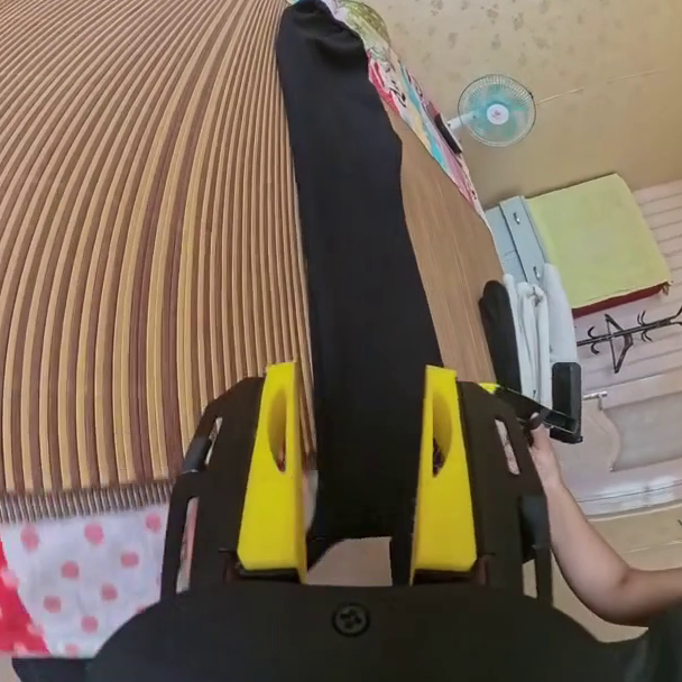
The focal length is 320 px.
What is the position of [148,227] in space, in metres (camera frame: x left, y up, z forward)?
(0.136, 0.082, 0.195)

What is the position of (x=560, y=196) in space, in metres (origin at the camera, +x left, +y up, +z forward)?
(-1.895, 1.335, 2.233)

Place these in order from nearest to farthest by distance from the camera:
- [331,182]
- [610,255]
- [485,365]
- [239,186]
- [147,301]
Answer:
[147,301] → [239,186] → [331,182] → [485,365] → [610,255]

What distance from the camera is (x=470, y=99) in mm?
1305

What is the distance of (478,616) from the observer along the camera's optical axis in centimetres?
3.9

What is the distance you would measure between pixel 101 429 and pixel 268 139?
0.339m

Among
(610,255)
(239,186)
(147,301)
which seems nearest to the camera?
(147,301)

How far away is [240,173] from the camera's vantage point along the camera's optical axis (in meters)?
0.278

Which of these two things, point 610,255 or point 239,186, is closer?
point 239,186

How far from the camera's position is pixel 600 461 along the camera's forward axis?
6.892 feet

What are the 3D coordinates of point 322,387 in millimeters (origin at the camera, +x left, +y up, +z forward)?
(18, -42, 288)

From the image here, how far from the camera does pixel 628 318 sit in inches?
80.32

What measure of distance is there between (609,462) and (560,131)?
2.792 meters

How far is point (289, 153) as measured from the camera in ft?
1.165

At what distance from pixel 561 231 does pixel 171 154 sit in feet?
9.650

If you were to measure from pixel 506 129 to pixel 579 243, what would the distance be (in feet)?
4.580

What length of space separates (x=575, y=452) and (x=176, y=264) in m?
3.199

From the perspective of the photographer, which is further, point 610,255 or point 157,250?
point 610,255

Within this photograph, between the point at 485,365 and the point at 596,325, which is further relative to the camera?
the point at 596,325

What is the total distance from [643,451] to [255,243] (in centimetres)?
333.5

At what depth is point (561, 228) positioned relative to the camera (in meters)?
2.222

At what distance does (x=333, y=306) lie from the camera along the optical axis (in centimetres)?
33.5

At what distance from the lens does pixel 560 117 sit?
5.080ft
